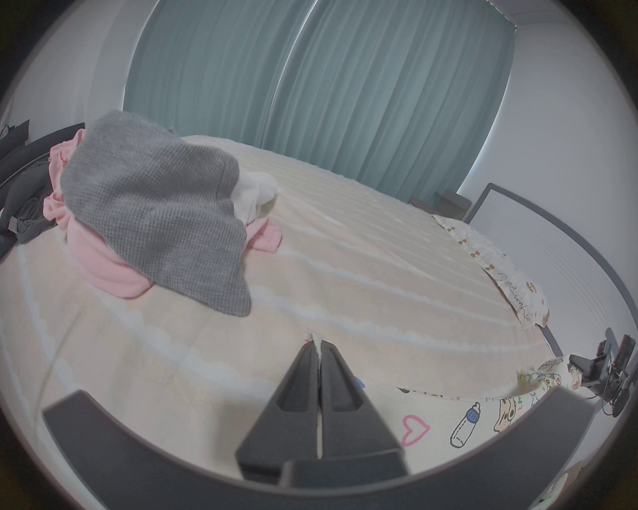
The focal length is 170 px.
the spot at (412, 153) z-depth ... 109.3 cm.
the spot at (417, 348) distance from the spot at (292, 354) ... 13.7 cm.
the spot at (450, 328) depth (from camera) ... 20.2 cm.
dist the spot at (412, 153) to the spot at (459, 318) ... 132.6 cm.
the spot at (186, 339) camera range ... 9.8 cm.
